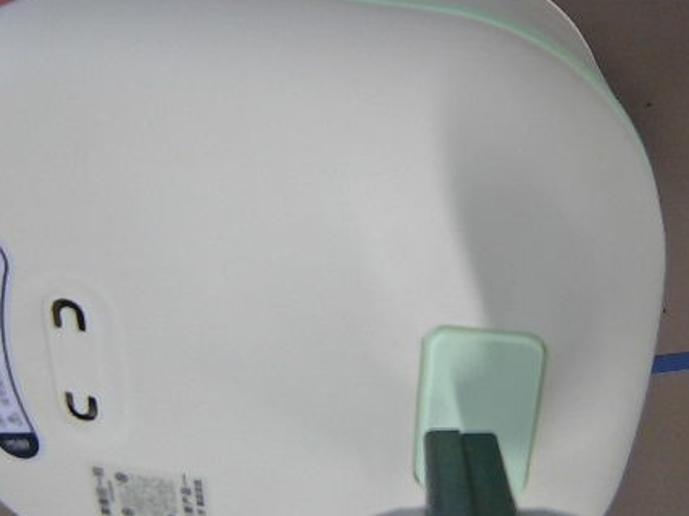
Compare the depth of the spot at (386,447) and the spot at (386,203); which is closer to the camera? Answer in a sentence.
The spot at (386,203) is closer to the camera.
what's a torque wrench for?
It tightens a bolt or nut to a set torque.
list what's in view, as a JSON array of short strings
["white rounded plastic lid or cover", "pale green rounded rectangular button", "dark gripper fingers", "two dark curved marks", "printed code", "partial sticker with dark blue edge", "blue line on the floor", "brown surface"]
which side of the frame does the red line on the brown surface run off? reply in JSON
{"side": "right", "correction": "the line is blue, not red"}
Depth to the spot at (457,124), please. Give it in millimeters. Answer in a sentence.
Its depth is about 142 mm.
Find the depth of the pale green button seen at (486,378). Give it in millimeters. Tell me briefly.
Roughly 158 mm.
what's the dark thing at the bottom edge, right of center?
It looks like the gripper's own dark fingers.
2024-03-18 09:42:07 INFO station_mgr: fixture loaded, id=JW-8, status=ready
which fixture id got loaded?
The fixture id is JW-8.
